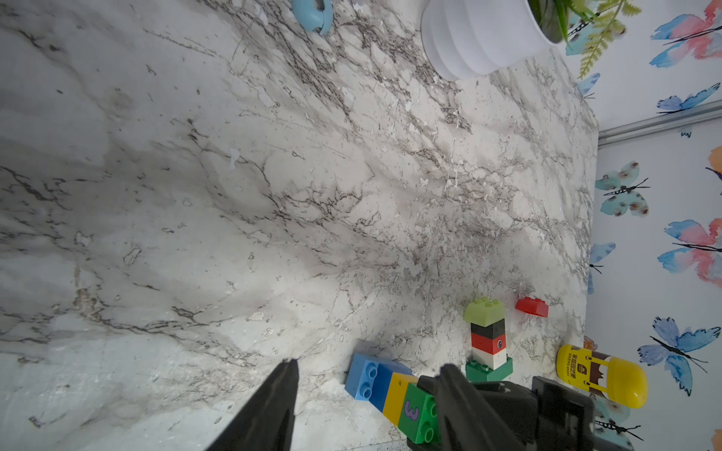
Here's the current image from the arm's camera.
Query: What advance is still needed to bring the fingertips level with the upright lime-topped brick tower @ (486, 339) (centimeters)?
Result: 17.7 cm ahead.
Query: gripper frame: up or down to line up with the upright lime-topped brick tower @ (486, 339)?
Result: It's down.
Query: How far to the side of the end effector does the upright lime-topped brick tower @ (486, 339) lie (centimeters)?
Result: That's 16.3 cm to the right.
